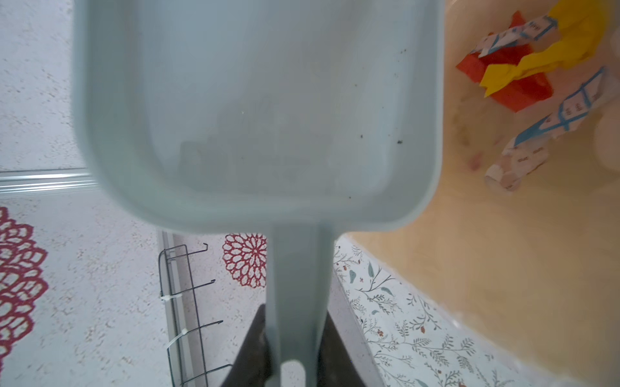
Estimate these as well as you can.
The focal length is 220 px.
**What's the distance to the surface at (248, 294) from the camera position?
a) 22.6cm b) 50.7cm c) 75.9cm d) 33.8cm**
b) 50.7cm

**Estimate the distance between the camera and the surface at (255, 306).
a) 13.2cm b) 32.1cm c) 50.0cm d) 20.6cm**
c) 50.0cm

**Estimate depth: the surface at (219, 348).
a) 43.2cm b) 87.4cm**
a) 43.2cm

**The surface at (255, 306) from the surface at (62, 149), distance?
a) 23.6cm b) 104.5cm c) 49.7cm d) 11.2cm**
c) 49.7cm

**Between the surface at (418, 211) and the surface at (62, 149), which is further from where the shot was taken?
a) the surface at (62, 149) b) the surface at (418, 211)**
a) the surface at (62, 149)

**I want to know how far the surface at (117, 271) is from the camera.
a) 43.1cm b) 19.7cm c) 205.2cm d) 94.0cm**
a) 43.1cm

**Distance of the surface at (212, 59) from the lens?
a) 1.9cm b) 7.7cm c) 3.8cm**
b) 7.7cm

